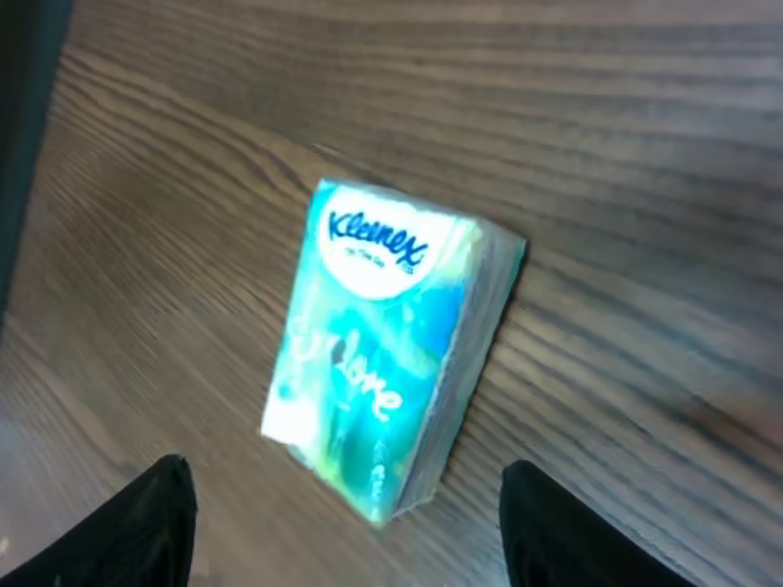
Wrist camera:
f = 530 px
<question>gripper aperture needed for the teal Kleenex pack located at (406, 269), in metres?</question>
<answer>0.052</answer>
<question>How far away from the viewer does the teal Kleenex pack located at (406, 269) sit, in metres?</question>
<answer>0.121</answer>
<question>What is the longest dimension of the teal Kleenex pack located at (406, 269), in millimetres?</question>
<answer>73</answer>
